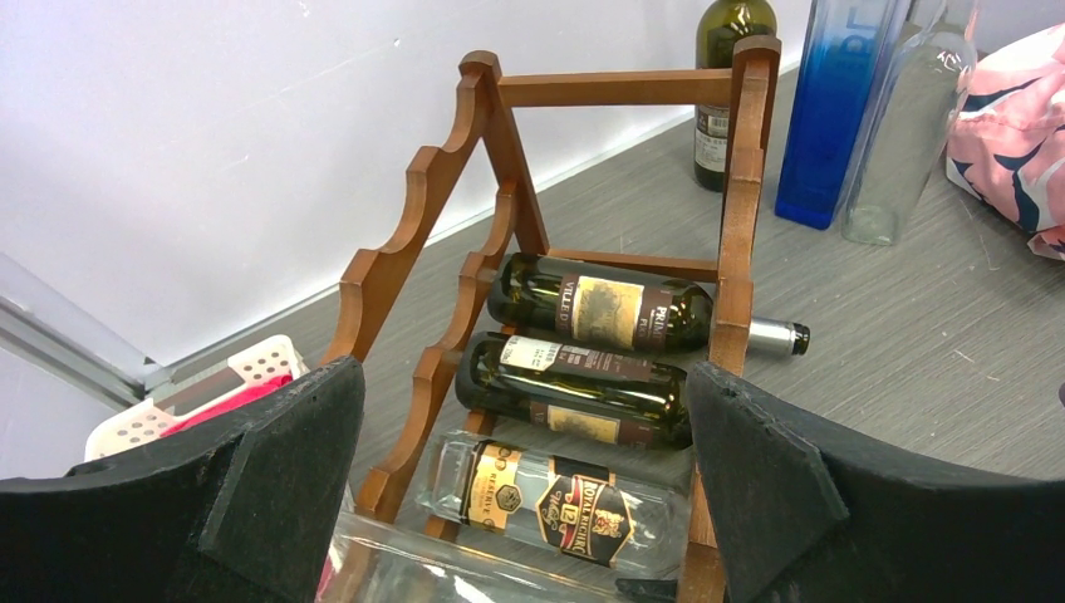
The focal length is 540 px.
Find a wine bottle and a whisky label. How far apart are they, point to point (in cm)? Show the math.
Wine bottle: pixel (597, 395), depth ≈ 43.4 cm
Whisky label: pixel (582, 509), depth ≈ 38.3 cm
Gap in the image plane ≈ 7.4 cm
Depth gap = 43.4 - 38.3 = 5.1 cm
Straight-line distance = sqrt(gap in the image plane^2 + depth gap^2) = sqrt(7.4^2 + 5.1^2) = 9.0 cm
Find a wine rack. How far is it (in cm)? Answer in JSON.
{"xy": [741, 87], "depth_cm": 35.8}
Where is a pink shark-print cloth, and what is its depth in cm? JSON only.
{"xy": [1007, 137], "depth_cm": 51.6}
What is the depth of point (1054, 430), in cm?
41.8
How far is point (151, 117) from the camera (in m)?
0.506
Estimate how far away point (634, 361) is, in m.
0.451
